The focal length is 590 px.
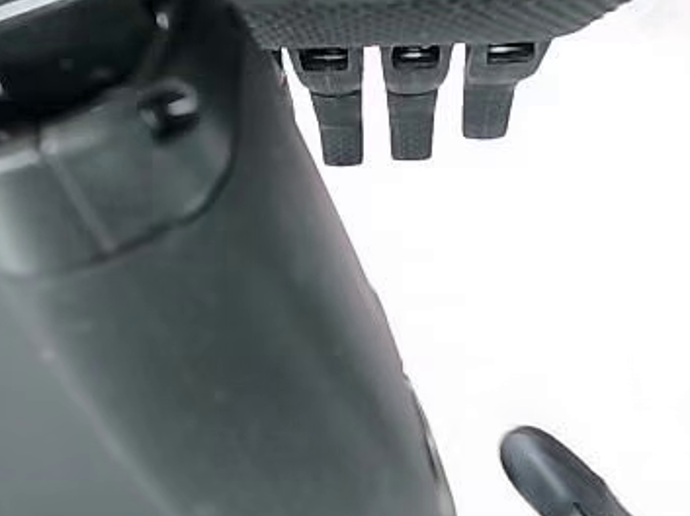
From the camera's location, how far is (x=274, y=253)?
0.207ft

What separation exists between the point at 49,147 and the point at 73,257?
11 mm

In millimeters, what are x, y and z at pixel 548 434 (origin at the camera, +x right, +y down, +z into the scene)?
(201, 174, 600)

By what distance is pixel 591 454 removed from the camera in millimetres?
580

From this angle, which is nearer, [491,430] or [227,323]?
[227,323]

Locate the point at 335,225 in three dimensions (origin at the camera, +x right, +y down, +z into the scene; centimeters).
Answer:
(-0.1, -0.4, 7.2)

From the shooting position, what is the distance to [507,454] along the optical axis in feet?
2.020

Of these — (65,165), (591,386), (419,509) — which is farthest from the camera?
(591,386)

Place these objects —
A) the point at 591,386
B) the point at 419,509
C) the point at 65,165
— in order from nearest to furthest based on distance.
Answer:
the point at 65,165 → the point at 419,509 → the point at 591,386

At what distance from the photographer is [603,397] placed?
22.64 inches

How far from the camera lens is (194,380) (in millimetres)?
63

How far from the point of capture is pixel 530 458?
59.9cm

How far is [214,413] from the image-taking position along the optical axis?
6.6 cm

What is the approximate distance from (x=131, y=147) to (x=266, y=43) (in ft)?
0.123

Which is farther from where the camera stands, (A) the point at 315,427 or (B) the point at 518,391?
(B) the point at 518,391

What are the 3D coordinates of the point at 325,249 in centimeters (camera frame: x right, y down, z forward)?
(-0.2, -0.1, 6.9)

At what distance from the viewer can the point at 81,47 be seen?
0.052 m

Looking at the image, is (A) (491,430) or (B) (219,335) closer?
(B) (219,335)

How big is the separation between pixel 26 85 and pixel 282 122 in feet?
0.083

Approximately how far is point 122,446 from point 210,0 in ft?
0.163

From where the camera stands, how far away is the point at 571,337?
0.590 metres
